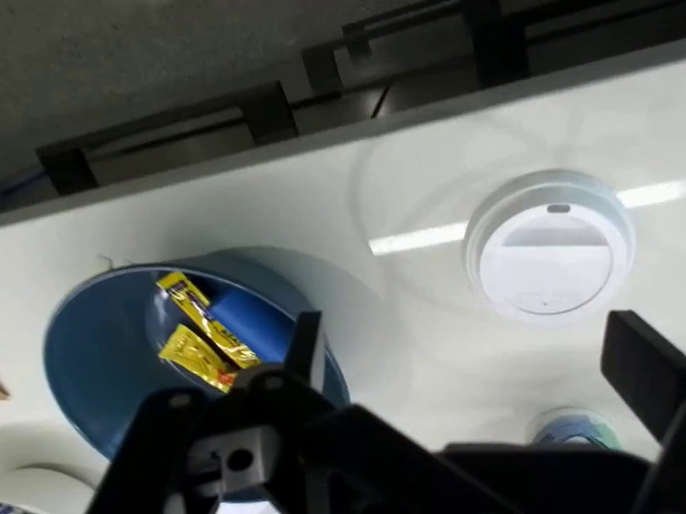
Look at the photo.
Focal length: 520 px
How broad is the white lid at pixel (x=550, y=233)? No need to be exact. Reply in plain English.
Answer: From the image, the width of the white lid at pixel (x=550, y=233) is estimated at 9 cm.
